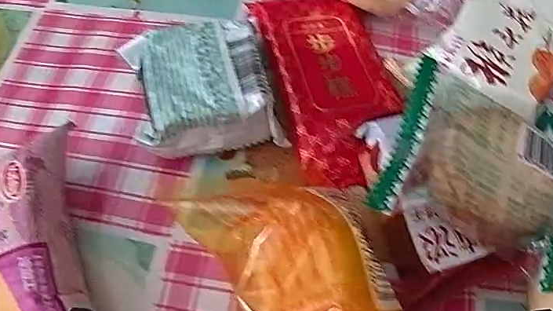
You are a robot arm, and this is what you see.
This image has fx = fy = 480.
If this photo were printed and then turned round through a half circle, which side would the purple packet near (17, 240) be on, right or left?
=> right
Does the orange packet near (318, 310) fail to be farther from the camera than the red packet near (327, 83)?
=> yes
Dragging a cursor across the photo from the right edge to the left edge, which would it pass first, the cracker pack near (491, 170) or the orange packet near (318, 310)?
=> the cracker pack
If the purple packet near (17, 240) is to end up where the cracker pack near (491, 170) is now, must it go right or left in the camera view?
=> right
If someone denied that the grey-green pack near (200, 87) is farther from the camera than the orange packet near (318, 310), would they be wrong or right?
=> wrong
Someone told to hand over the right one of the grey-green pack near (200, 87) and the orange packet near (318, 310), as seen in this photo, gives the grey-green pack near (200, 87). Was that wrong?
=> yes
